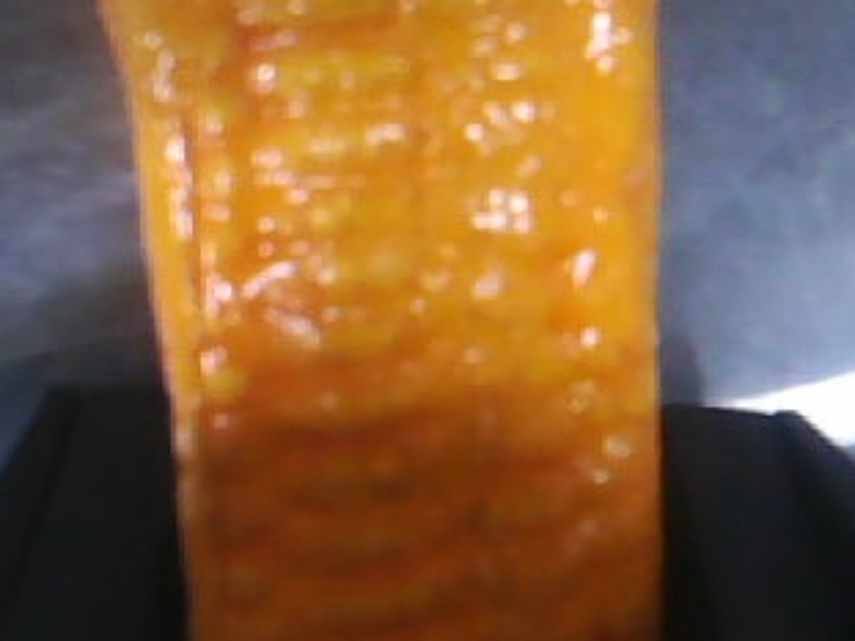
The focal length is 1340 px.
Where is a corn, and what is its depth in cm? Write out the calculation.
Position in the image: (389, 199)
Endpoints: (148, 259), (654, 251)
Size in pixels = √((654 - 148)² + (259 - 251)²) = 506 px
Physical size ≈ 3.6 cm
Distance from the camera = focal length · physical size / size in pixels = 1340 · 3.6 / 506 = 9.5 cm
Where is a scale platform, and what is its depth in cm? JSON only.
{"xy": [848, 94], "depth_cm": 14.7}
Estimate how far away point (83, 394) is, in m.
0.11
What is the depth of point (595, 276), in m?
0.09
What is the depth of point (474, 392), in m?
0.09
